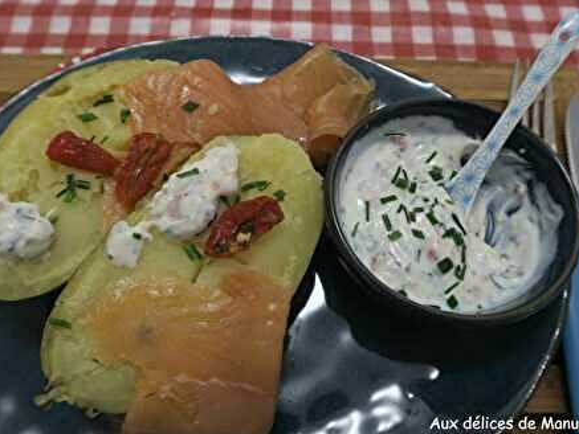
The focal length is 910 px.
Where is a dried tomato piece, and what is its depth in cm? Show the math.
Pixel: (243, 225)
Edges: (204, 252), (277, 203)
Span in the image = √((277 − 204)² + (252 − 203)²) = 88 px
Real span ≈ 3.1 cm
Depth = focal length × real span ÷ span in the image = 910 × 3.1 ÷ 88 = 32.1 cm
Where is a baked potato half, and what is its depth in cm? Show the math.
Pixel: (190, 312)
Edges: (84, 408), (319, 191)
Span in the image = √((319 − 84)² + (408 − 191)²) = 320 px
Real span ≈ 11.0 cm
Depth = focal length × real span ÷ span in the image = 910 × 11.0 ÷ 320 = 31.3 cm
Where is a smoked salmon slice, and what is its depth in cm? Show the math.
Pixel: (252, 106)
Edges: (127, 103), (368, 101)
Span in the image = √((368 − 127)² + (103 − 101)²) = 241 px
Real span ≈ 9.8 cm
Depth = focal length × real span ÷ span in the image = 910 × 9.8 ÷ 241 = 37.0 cm
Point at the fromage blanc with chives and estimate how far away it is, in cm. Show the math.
Pixel: (436, 228)
Edges: (346, 164), (545, 270)
Span in the image = √((545 − 346)² + (270 − 164)²) = 225 px
Real span ≈ 8.4 cm
Depth = focal length × real span ÷ span in the image = 910 × 8.4 ÷ 225 = 34.0 cm
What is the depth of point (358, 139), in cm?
35.0
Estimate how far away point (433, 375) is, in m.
0.334
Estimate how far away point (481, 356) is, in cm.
33.7
